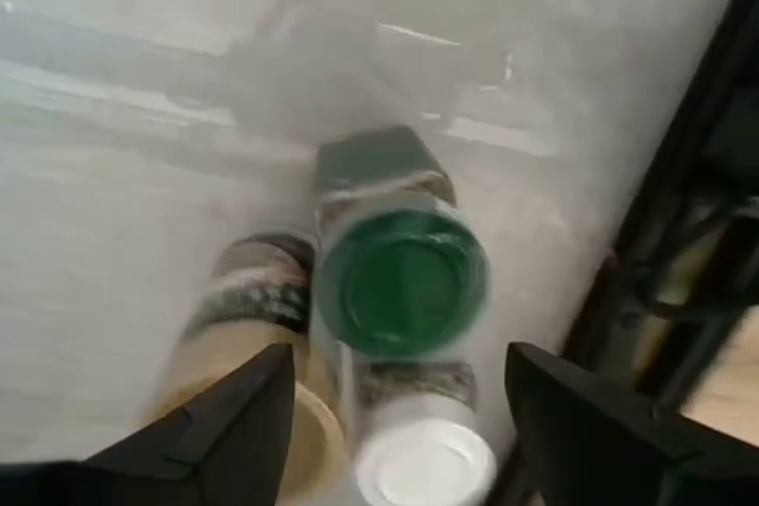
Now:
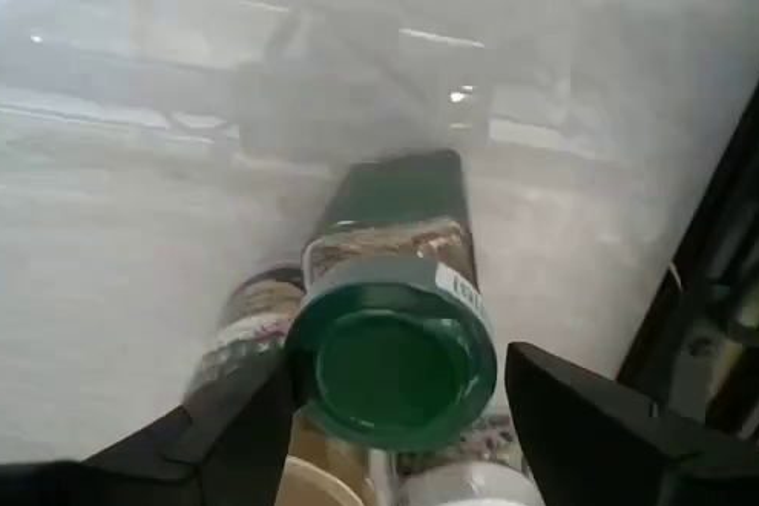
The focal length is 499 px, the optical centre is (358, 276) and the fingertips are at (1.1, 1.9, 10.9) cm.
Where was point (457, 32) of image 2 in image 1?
[434, 31]
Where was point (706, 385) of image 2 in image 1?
[634, 354]
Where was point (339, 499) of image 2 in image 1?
[317, 414]
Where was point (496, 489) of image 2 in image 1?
[447, 417]
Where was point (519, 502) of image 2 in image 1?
[465, 426]
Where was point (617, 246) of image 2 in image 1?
[563, 232]
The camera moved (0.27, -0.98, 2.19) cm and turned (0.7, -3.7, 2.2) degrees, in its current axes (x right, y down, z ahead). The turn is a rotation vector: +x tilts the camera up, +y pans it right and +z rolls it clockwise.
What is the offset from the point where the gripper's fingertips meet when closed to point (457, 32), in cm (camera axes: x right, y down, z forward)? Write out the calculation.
Match in image 1: (434, 31)
Lens distortion: small
Without the rotation = (434, 31) rotated by (-0.7, 3.7, -2.2) degrees = (457, 32)
Disparity in x = 457 − 457 = 0 px, too small to triangulate
Estimated depth ≈ 17.3 cm
Right of the camera = (x − centre x) × depth ÷ focal length = (457 − 358) × 17.3 ÷ 499 = 3.4 cm
Down from the camera = (y − centre y) × depth ÷ focal length = (32 − 276) × 17.3 ÷ 499 = -8.5 cm
From the fingertips = (right, down, depth) − fingertips = (3.4, -8.5, 17.3) − (1.1, 1.9, 10.9) = (2.3, -10.4, 6.4) cm
Between the fingers? no
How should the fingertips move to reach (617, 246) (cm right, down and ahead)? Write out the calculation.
Match in image 1: (563, 232)
Lens distortion: small
Without the rotation = (563, 232) rotated by (-0.7, 3.7, -2.2) degrees = (600, 228)
Disparity in y = 228 − 246 = -18 px
Pixels from centre = 228 − 276 = -48 px
Depth = (focal length × move down − pixels from centre × move ahead) ÷ disparity = (499 × (-0.98) − (-48) × 2.19) ÷ (-18) = (-489.02 − (-105.12)) ÷ (-18) = -383.9 ÷ (-18) = 21.3 cm
Right of the camera = (x − centre x) × depth ÷ focal length = (617 − 358) × 21.3 ÷ 499 = 11.1 cm
Down from the camera = (y − centre y) × depth ÷ focal length = (246 − 276) × 21.3 ÷ 499 = -1.3 cm
From the fingertips = (right, down, depth) − fingertips = (11.1, -1.3, 21.3) − (1.1, 1.9, 10.9) = (10.0, -3.2, 10.4) cm
Between the fingers? no
